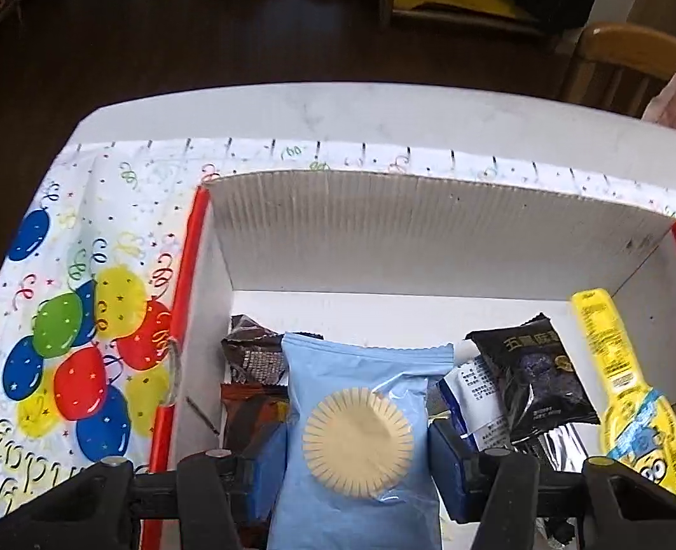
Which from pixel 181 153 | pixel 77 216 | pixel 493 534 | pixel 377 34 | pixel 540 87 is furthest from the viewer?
pixel 377 34

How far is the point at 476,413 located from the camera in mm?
248

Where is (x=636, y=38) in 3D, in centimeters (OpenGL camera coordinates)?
(45.1, 37.8, -56.1)

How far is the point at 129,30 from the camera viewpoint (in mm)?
1857

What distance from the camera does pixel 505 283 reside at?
31.0 centimetres

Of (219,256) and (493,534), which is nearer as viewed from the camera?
(493,534)

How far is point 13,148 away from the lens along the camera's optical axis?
1.46 m

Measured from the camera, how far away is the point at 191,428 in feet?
0.67

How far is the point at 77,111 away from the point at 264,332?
1.74 metres

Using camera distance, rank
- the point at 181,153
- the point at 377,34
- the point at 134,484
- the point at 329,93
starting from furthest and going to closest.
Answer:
the point at 377,34, the point at 329,93, the point at 181,153, the point at 134,484

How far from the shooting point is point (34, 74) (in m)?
1.72

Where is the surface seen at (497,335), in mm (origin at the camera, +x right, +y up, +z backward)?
(88, -33, -251)

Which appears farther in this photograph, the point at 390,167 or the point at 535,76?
the point at 535,76

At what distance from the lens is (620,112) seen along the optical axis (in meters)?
0.69

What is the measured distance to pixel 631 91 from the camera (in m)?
0.66

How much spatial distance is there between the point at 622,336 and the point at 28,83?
231.8 cm

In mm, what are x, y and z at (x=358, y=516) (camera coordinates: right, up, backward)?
(6, -75, -135)

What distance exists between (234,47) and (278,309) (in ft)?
5.74

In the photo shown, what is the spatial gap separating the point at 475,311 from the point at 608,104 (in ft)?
1.98

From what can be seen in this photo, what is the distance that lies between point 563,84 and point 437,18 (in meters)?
1.27

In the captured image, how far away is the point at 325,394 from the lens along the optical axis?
15.0cm

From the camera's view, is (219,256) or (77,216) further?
(77,216)

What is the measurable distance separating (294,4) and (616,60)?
1.75 metres
